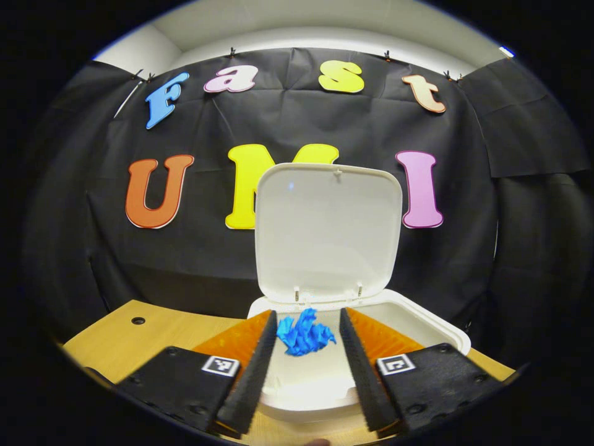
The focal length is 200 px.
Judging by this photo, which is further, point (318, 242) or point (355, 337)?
point (318, 242)

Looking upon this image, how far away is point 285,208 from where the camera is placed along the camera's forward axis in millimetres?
223

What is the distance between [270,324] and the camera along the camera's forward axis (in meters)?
0.12

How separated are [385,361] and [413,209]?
0.63 meters

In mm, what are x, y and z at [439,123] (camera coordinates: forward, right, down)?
(532, 547, -454)

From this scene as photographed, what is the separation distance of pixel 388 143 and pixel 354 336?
697 mm

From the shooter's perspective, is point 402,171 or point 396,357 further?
point 402,171

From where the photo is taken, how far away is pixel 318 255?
234 millimetres

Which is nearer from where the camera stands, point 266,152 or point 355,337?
point 355,337

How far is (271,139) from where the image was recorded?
22.73 inches

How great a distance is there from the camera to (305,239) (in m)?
0.23

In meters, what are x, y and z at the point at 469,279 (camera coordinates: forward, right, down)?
(0.478, 0.613, 0.225)

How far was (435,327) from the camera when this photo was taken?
13.2 centimetres

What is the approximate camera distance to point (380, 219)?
234 millimetres

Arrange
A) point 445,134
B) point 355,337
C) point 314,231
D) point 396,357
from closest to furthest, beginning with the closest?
point 396,357
point 355,337
point 314,231
point 445,134

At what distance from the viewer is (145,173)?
0.54m

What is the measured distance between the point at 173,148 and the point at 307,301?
2.297ft

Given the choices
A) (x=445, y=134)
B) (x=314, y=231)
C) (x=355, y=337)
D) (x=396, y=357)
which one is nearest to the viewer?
(x=396, y=357)

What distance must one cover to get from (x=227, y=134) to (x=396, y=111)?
2.099 ft

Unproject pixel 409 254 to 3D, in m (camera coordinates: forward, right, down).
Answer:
(0.574, 0.372, 0.119)

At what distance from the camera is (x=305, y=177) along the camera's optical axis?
216 mm

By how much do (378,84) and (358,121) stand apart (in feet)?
0.97

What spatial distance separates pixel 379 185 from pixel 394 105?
66.2 centimetres
